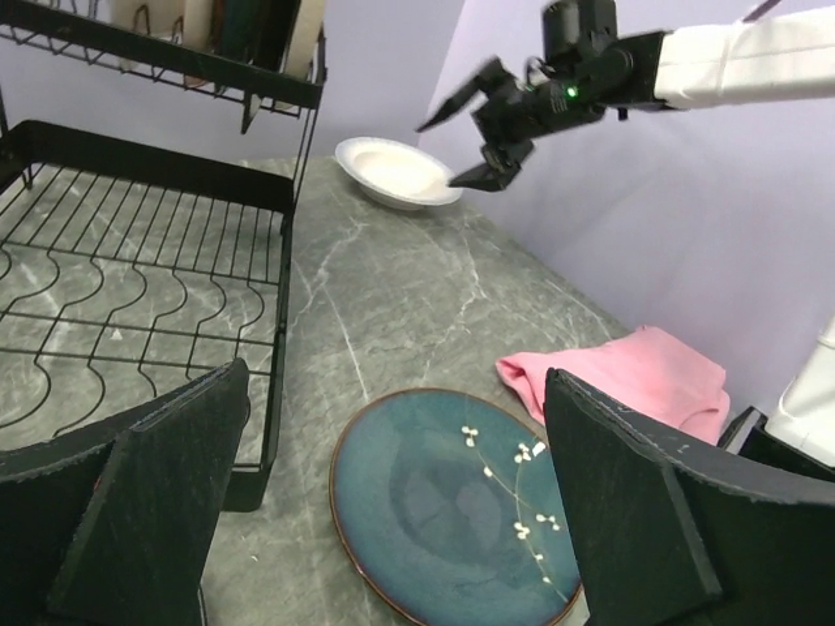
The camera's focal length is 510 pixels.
<question>If you want to line up with the teal plate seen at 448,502, is it a left or a right move? Answer in a sentence.</question>
<answer>The teal plate lies to the gripper's right.</answer>
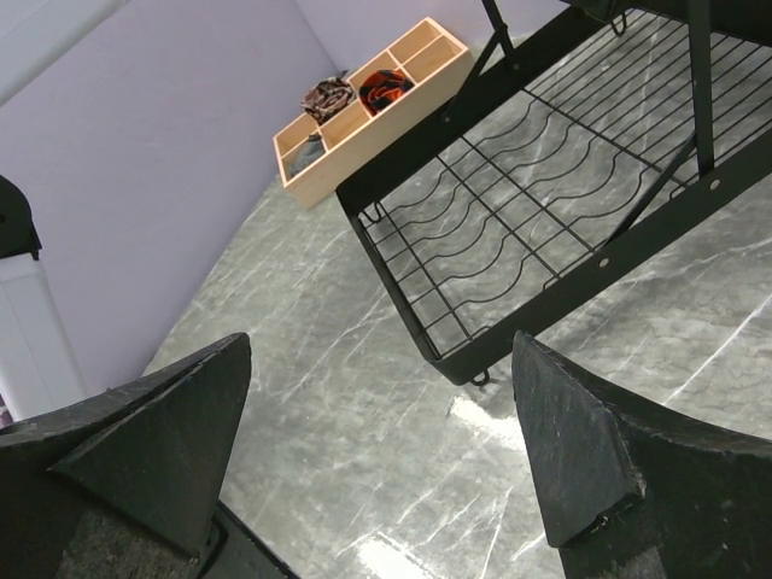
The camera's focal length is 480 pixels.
<question>If you want to line up with the rack seen at 577,156, is it a left or a right move? Answer in a sentence.</question>
<answer>The rack seen at 577,156 lies to the gripper's right.</answer>
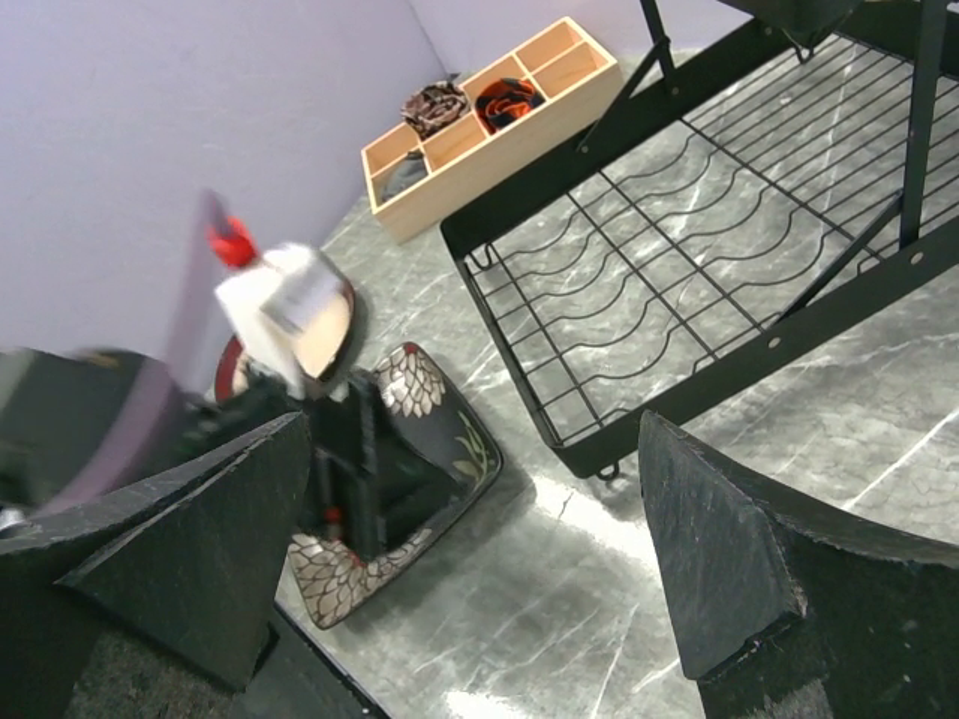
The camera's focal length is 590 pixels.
<question>If you want to line up with the rack seen at 657,288, is it a left or a right move? Answer in a sentence.</question>
<answer>The rack seen at 657,288 lies to the gripper's right.</answer>
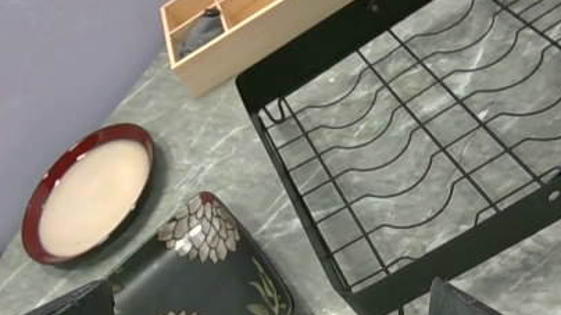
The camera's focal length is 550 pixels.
<question>If you want to line up with the rack seen at 503,83, is it a left or a right move? Answer in a sentence.</question>
<answer>The rack seen at 503,83 lies to the gripper's right.</answer>
